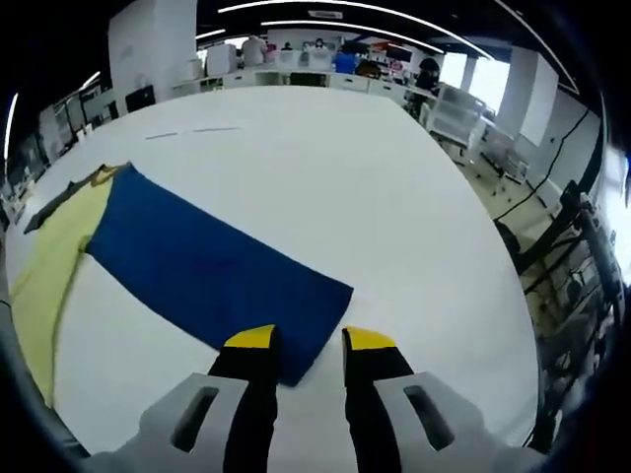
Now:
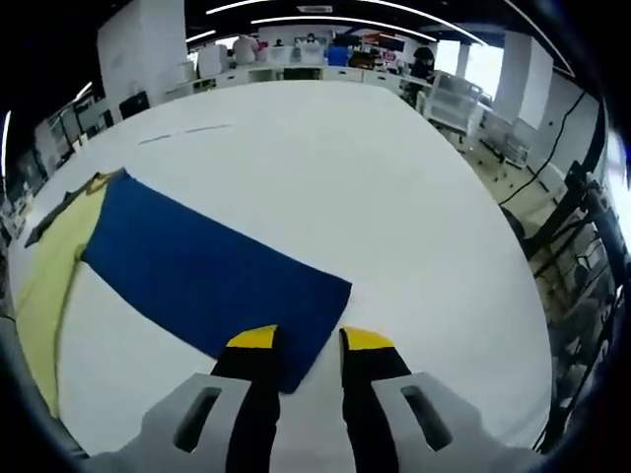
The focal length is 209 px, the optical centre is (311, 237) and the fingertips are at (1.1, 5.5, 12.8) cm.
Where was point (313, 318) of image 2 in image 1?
[312, 320]
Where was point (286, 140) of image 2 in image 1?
[291, 147]
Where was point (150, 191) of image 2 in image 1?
[156, 187]
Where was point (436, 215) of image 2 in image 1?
[431, 227]
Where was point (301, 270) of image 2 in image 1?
[305, 272]
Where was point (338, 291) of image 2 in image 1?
[339, 295]
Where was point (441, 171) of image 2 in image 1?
[438, 185]
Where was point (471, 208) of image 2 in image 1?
[466, 222]
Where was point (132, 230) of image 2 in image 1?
[138, 223]
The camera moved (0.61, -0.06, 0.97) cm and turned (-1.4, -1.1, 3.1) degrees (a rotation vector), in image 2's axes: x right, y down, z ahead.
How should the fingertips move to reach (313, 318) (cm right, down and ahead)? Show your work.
In image 1: (312, 320)
Lens distortion: small
With the camera's turn undone = (312, 320) rotated by (1.4, 1.1, -3.1) degrees = (320, 314)
Parallax in x = 320 − 313 = 7 px, too small to triangulate
Estimated depth ≈ 12.2 cm
Right of the camera ≈ 0.1 cm
Down from the camera ≈ 5.0 cm
Offset = (right, down, depth) − fingertips = (0.1, 5.0, 12.2) − (1.1, 5.5, 12.8) = (-1.0, -0.5, -0.6) cm
Would the fingertips close on that exact spot? yes
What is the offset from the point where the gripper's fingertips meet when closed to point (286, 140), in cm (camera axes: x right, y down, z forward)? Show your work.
In image 1: (291, 147)
Lens distortion: small
With the camera's turn undone = (291, 147) rotated by (1.4, 1.1, -3.1) degrees = (290, 142)
Parallax in x = 290 − 286 = 4 px, too small to triangulate
Estimated depth ≈ 28.6 cm
Right of the camera ≈ -3.8 cm
Down from the camera ≈ -14.4 cm
Offset = (right, down, depth) − fingertips = (-3.8, -14.4, 28.6) − (1.1, 5.5, 12.8) = (-4.9, -19.9, 15.8) cm
Would the fingertips close on that exact spot? no
